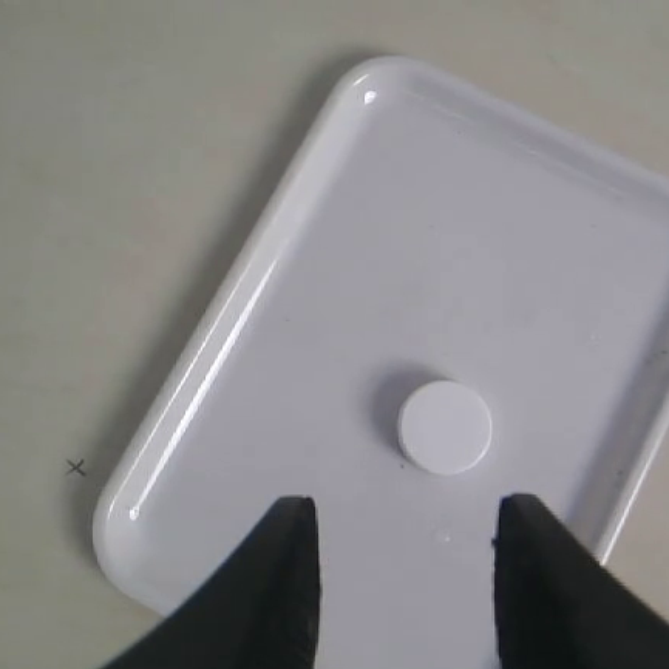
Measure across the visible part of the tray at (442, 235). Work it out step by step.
True size ≈ 19.7 cm
Edges: (222, 289), (625, 514)
Size in pixels = √((625 - 222)² + (514 - 289)²) = 462 px
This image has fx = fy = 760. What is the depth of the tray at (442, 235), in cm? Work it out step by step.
Depth = focal length × true size / size in pixels = 760 × 19.7 / 462 = 32.4 cm
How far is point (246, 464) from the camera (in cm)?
32.8
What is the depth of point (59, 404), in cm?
33.5
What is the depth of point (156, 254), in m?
0.345
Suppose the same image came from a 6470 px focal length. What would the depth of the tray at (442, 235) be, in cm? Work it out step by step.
Depth = focal length × true size / size in pixels = 6470 × 19.7 / 462 = 275.9 cm
